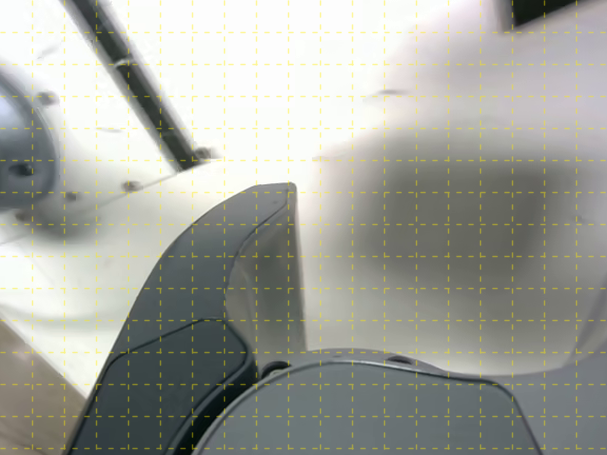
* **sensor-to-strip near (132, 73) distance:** 0.221 m
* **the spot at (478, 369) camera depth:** 0.301 m
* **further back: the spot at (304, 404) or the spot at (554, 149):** the spot at (554, 149)
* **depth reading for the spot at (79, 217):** 0.292 m
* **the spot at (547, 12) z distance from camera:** 0.172 m
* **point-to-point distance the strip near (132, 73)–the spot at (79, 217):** 0.125 m
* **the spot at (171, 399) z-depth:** 0.062 m
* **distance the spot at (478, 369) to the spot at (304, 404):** 0.286 m
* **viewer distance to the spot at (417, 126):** 0.209 m
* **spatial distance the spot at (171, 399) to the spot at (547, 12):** 0.200 m
